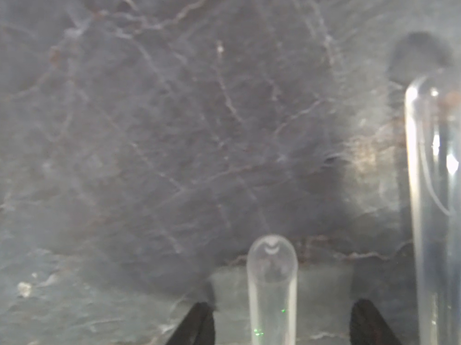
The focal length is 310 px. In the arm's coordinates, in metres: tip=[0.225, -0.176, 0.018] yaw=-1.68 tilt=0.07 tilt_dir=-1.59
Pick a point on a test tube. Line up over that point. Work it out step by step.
Test tube: at (271, 265)
Going straight down, the gripper lands at: (275, 307)
Offset right in the image ≈ -0.001 m
Offset up in the image ≈ 0.018 m
Image right, in the arm's axes = (cos(yaw), sin(yaw)) = (cos(-1.68), sin(-1.68)) = (-0.109, -0.994)
Image up, in the arm's axes = (-sin(yaw), cos(yaw)) = (0.994, -0.109)
Move = offset right × image right + offset up × image up = -0.001 × (-0.109, -0.994) + 0.018 × (0.994, -0.109) = (0.018, -0.001) m
Goal = tip + move = (0.225, -0.176) + (0.018, -0.001) = (0.243, -0.177) m
Distance to move = √(0.018² + (-0.001)²) = 0.018 m
Lined up to begin with (within 0.02 m)? 0.018 < 0.02, so yes
